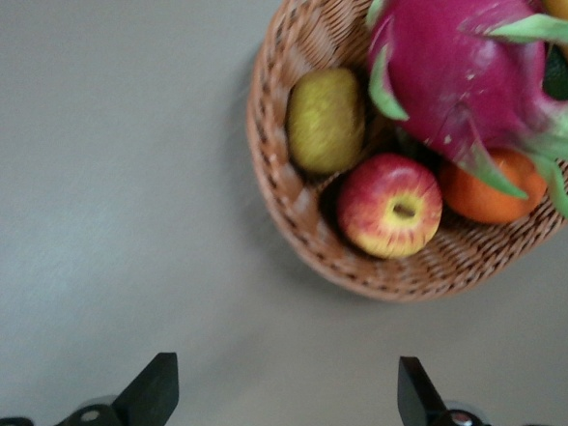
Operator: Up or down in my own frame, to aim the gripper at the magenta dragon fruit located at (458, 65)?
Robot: up
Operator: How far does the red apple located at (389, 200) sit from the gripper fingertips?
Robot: 13.1 centimeters
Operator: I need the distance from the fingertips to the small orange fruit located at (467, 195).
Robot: 18.1 centimeters
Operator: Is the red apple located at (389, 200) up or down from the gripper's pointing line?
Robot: up
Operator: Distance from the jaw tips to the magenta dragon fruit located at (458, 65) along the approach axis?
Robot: 5.1 centimeters
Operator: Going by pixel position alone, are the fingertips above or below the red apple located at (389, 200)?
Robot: below
